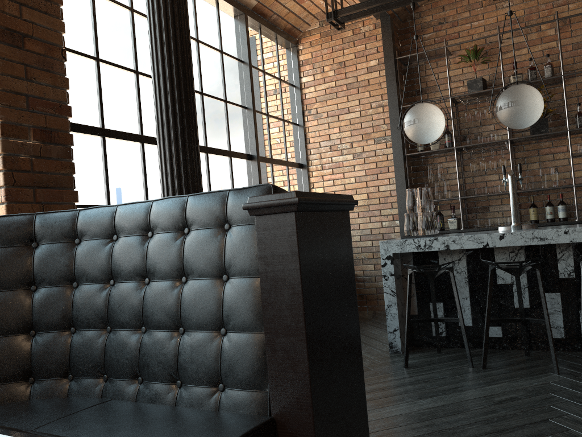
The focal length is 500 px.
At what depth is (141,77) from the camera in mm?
4058

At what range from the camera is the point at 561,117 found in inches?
217

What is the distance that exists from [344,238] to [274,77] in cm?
465

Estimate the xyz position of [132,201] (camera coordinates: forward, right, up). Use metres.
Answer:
(3.86, -1.21, 0.13)

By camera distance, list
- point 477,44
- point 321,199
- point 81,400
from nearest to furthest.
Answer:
point 321,199, point 81,400, point 477,44

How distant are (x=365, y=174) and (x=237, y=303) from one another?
4.72 metres

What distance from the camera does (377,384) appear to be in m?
3.28

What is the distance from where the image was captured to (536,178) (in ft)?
18.5

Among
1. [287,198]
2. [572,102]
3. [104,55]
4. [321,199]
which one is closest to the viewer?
[287,198]

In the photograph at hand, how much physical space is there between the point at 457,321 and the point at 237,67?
340 centimetres

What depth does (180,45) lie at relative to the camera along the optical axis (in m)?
2.42

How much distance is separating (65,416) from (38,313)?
49 centimetres

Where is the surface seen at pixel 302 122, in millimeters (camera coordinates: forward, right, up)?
(6499, 150, 1235)

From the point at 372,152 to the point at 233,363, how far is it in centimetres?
482

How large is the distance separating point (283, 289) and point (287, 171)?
4734 mm

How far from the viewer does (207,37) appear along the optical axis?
194 inches

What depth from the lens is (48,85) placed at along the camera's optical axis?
3.07 m

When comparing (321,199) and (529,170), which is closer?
(321,199)

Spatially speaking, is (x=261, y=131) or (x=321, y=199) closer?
(x=321, y=199)

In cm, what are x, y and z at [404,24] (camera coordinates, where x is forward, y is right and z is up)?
(629, 142, 242)

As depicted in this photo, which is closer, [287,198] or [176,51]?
[287,198]

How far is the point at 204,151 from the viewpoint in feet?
15.4

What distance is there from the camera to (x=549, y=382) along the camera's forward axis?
3.04m
